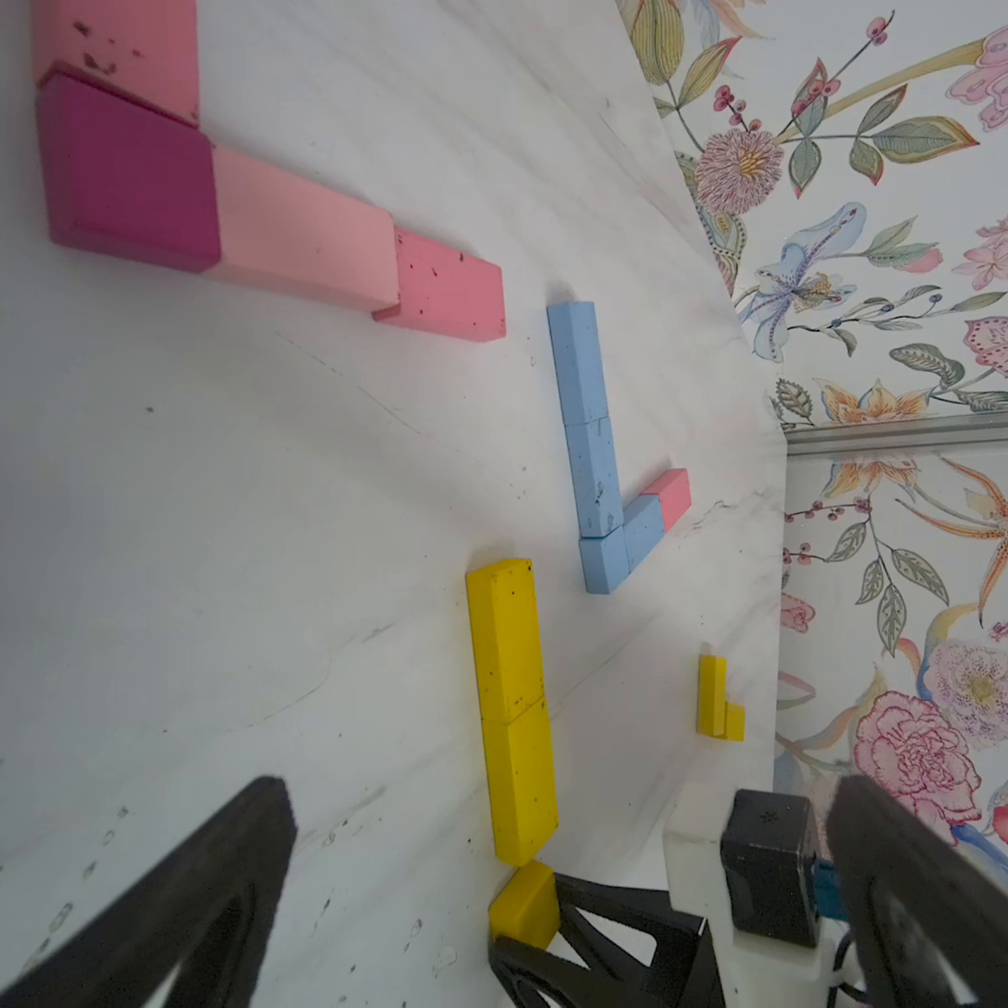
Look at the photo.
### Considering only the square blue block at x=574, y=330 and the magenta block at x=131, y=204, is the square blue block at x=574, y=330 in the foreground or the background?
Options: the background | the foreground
the background

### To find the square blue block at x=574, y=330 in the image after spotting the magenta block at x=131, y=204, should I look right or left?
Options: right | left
right

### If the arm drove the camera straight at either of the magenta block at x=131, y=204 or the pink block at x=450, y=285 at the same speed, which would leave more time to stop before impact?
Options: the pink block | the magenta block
the pink block

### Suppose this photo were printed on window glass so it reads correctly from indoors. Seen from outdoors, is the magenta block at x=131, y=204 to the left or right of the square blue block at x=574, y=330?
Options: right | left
right

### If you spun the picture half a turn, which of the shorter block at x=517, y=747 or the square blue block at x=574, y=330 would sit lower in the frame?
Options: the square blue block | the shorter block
the square blue block

